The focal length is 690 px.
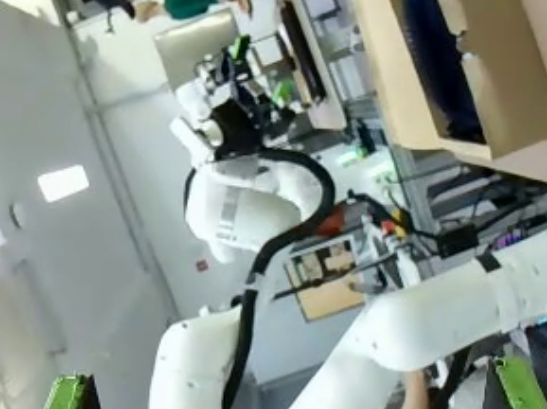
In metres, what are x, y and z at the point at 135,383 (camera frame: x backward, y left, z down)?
(-4.564, 0.943, 1.227)

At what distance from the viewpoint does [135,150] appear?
5.878m

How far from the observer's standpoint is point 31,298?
3.555 m

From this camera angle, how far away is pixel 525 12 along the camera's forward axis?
649 mm

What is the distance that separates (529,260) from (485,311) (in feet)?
0.327

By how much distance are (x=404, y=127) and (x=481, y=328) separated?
30.4 centimetres

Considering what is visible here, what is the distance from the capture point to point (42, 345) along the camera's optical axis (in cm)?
348.0

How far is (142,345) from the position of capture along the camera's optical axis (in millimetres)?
4988

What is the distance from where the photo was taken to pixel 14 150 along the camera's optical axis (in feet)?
13.311

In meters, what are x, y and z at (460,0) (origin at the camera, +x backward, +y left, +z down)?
(-0.643, -0.185, -0.200)

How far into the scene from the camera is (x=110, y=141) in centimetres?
583.3

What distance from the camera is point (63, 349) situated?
12.029ft

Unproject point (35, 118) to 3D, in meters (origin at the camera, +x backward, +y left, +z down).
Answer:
(-4.531, 1.635, -0.595)

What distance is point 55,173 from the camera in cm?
454.8

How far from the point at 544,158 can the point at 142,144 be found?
5.351 meters

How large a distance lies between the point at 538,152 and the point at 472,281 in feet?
0.785

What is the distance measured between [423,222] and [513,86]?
195.5cm
